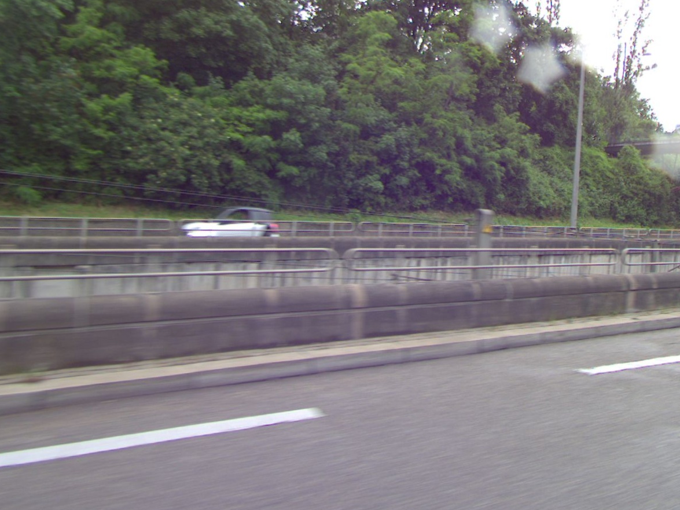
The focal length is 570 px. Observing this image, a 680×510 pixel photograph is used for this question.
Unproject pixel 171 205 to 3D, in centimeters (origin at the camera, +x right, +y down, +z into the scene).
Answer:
(-684, -197, 2434)

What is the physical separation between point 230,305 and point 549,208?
34.2 meters

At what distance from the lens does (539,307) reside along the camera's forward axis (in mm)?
8099

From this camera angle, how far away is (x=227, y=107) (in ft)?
83.0

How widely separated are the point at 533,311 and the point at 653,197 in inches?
1520

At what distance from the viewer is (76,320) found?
5.44 metres

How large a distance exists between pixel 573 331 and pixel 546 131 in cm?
3919

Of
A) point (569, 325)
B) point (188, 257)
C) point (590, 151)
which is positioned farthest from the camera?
point (590, 151)

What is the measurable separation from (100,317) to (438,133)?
27.7 meters

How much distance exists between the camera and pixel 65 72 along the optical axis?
21.3 m

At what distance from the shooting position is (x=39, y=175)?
2295 cm

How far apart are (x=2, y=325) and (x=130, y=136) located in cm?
1958

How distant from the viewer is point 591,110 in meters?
45.2

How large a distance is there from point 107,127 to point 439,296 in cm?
1895

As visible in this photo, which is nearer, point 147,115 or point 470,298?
point 470,298

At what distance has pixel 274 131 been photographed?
26.6m

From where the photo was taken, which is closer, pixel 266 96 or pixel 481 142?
pixel 266 96

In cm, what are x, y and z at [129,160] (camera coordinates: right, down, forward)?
(-804, -353, 2307)

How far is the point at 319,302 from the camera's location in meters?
6.46

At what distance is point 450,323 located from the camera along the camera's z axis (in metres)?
7.39

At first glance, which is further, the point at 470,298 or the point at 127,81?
the point at 127,81

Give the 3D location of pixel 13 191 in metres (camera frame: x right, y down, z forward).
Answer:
(-11.79, -2.27, 22.33)

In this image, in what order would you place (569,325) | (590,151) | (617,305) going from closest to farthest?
(569,325), (617,305), (590,151)
